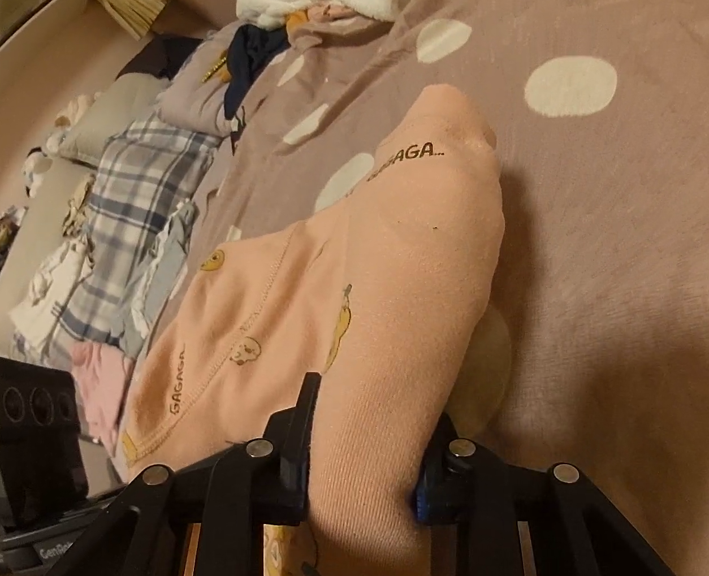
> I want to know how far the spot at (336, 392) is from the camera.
I'd estimate 0.084 m.
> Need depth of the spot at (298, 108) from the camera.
About 0.421 m from the camera.
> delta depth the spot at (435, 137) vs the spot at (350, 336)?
0.022 m farther.
